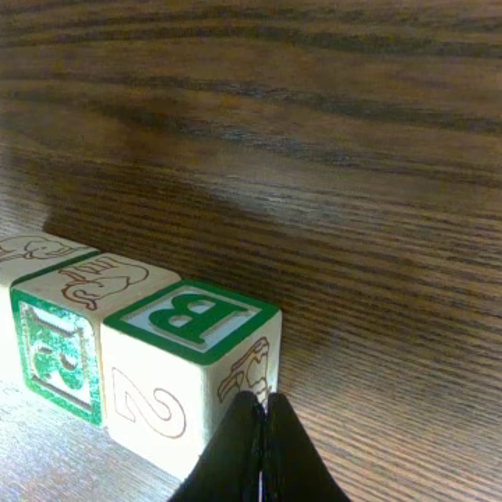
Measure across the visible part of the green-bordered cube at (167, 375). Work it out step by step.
Actual size ≈ 4.3 cm
Edges: (109, 431), (249, 298)
Apparent size = sqrt((249 - 109)^2 + (431 - 298)^2) = 193 px
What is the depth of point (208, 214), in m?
0.111
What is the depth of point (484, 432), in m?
0.090
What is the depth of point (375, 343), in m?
0.098
